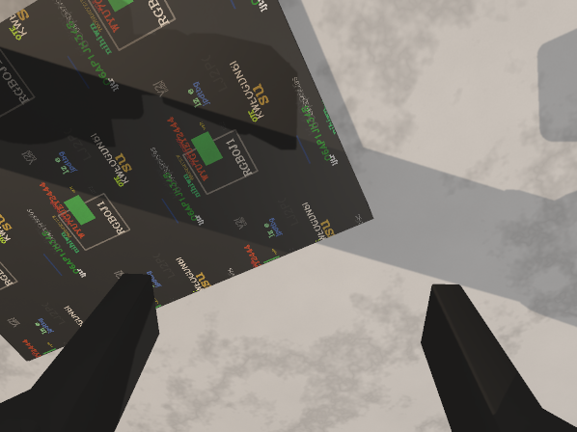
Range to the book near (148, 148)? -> 7.2 in.
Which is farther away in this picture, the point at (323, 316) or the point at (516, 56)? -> The point at (323, 316).
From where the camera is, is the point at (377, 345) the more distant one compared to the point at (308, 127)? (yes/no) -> Yes.
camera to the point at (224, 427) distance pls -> 11.3 in.
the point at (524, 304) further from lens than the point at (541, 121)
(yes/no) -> Yes.
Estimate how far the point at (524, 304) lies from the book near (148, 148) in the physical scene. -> 8.6 in.
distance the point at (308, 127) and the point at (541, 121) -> 4.4 in.
